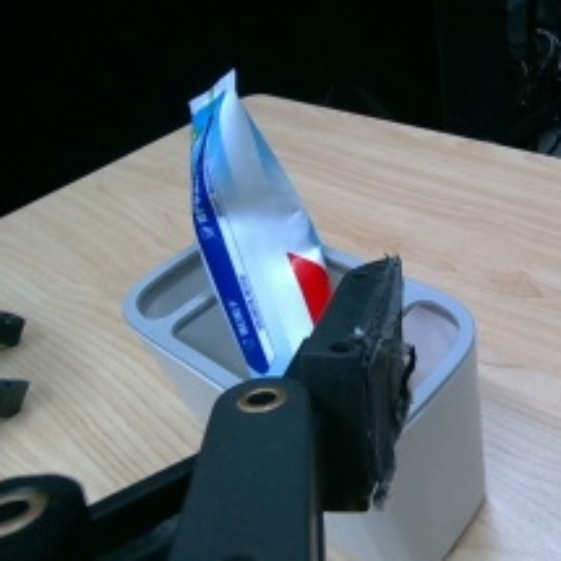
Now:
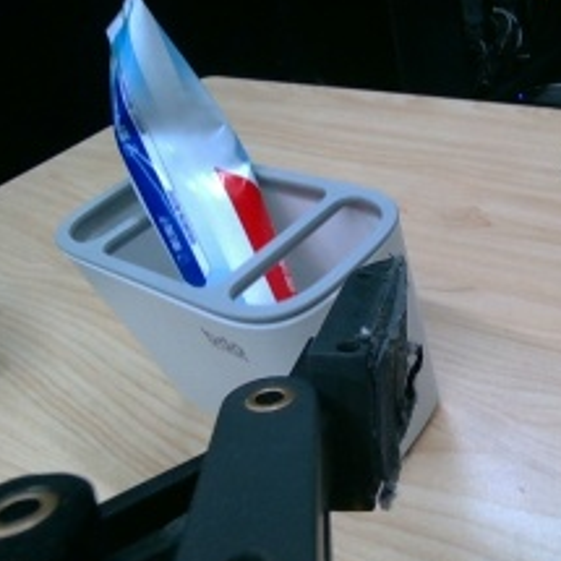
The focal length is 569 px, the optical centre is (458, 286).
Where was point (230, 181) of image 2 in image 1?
[301, 266]
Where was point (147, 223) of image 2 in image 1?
[214, 301]
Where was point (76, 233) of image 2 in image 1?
[142, 303]
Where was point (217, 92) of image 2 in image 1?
[266, 112]
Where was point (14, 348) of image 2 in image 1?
[57, 378]
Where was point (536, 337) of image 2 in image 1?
out of view
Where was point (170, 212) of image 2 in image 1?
[240, 297]
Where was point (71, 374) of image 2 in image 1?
[112, 414]
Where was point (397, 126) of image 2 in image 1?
[447, 171]
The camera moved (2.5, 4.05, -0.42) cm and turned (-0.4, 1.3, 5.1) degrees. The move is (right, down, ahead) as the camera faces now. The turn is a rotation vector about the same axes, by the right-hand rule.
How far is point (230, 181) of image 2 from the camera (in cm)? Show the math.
Match in image 1: (301, 266)
Lens distortion: small
Corrected for the turn = (301, 266) rotated by (0.4, -1.3, -5.1) degrees = (286, 277)
Disparity in y = 277 - 181 = 96 px
Pixels from centre = 277 - 286 = -9 px
Depth = (focal length · move down - pixels from centre · move ahead) / disparity = (569 · 4.05 - (-9) · (-0.42)) / 96 = (2304.45 - 3.78) / 96 = 2300.67 / 96 = 24.0 cm
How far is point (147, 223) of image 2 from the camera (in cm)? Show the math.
Match in image 1: (214, 301)
Lens distortion: small
Corrected for the turn = (214, 301) rotated by (0.4, -1.3, -5.1) degrees = (201, 320)
Disparity in y = 320 - 223 = 97 px
Pixels from centre = 320 - 286 = 34 px
Depth = (focal length · move down - pixels from centre · move ahead) / disparity = (569 · 4.05 - 34 · (-0.42)) / 97 = (2304.45 - (-14.28)) / 97 = 2318.73 / 97 = 23.9 cm
